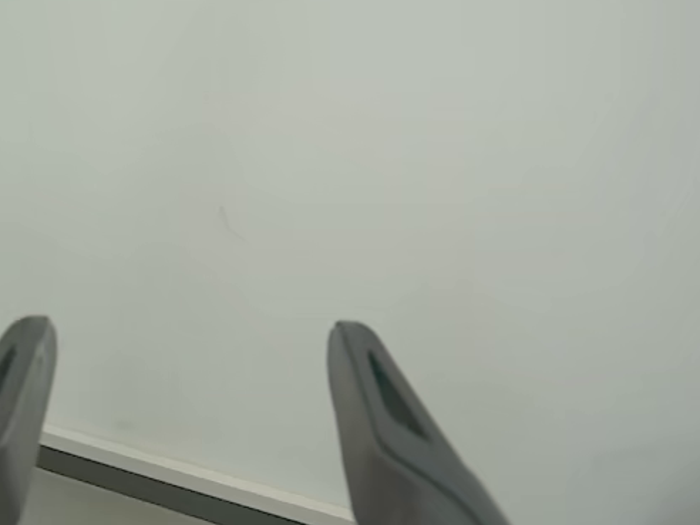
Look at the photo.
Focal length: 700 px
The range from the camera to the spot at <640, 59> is 53.4 cm.
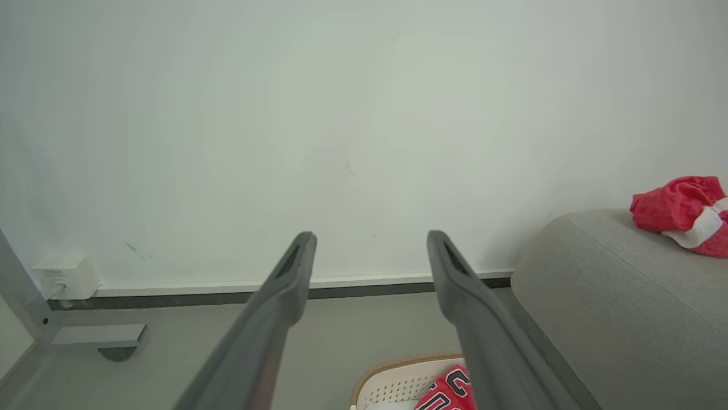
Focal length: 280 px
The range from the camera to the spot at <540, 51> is 54.0 cm.
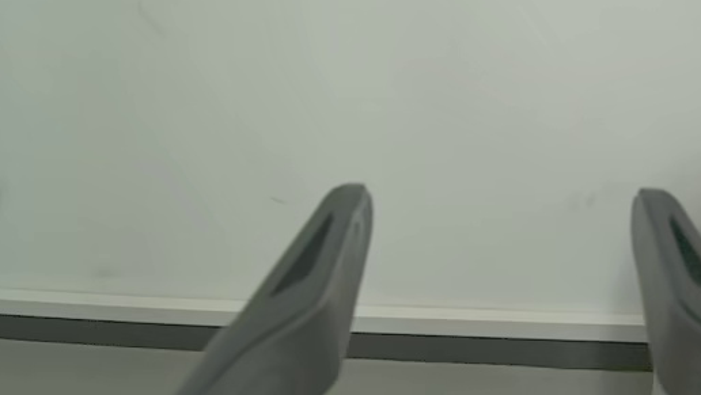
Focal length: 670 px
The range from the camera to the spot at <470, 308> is 66.1 cm.
